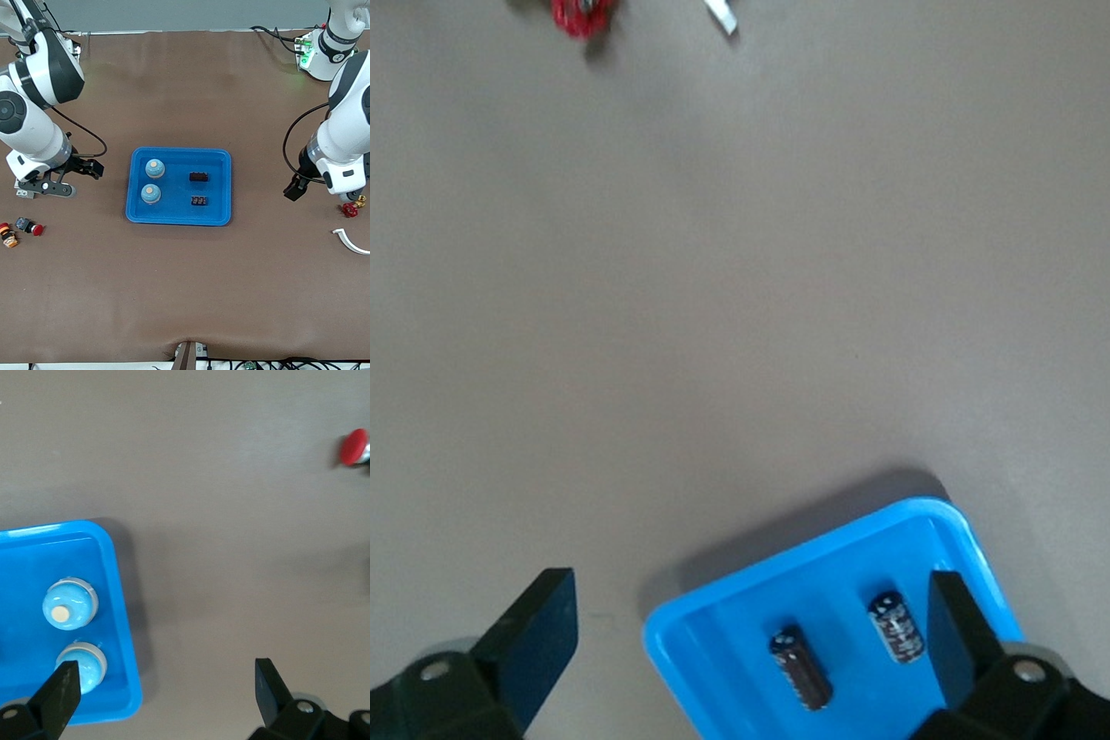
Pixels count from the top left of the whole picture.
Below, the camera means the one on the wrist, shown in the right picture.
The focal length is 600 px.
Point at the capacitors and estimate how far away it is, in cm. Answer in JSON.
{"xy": [802, 665], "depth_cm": 45.8}
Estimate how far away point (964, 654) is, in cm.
11.7
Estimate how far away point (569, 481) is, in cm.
45.8
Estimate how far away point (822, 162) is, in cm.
39.6
